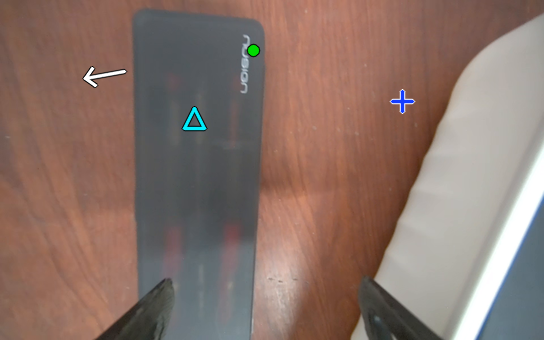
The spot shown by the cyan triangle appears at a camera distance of 0.107 m.
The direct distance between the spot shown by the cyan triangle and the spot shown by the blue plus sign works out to 0.140 m.
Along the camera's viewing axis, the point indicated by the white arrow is 0.122 m out.
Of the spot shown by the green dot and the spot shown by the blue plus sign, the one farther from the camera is the spot shown by the blue plus sign.
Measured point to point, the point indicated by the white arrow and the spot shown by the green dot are 0.111 m apart.
